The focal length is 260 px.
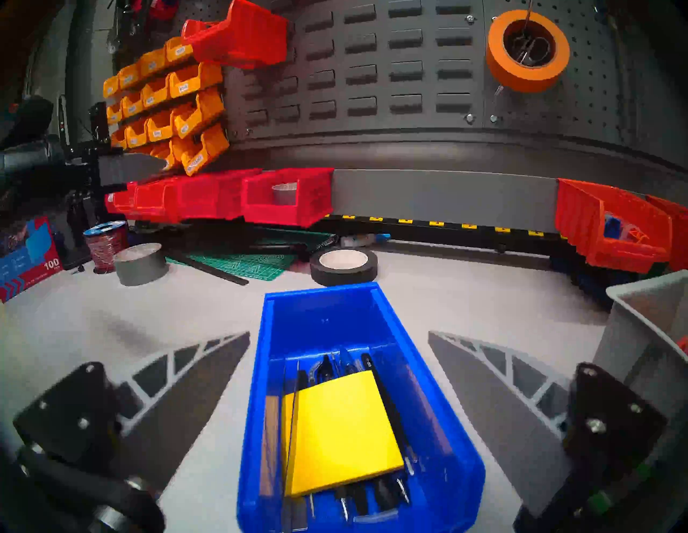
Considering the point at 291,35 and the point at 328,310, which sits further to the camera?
the point at 291,35

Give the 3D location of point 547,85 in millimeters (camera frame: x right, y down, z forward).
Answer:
(274, -236, 275)

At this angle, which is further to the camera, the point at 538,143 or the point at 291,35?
the point at 291,35

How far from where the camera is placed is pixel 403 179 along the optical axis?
0.417 m

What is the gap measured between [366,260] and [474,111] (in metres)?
0.285

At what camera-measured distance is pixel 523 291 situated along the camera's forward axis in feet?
1.180

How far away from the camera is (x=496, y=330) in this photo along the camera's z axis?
28.8 centimetres

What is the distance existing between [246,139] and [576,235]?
59.5cm

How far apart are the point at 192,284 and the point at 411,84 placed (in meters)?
0.480

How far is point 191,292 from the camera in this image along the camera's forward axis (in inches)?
15.52

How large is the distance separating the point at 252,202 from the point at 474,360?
397 millimetres

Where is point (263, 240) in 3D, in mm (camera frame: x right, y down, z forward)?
(-175, -56, 597)

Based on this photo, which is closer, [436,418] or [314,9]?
[436,418]

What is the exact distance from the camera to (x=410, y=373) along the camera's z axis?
0.151 metres

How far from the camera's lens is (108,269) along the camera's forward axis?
474mm

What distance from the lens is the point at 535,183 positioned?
0.345 metres

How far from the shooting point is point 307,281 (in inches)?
16.39
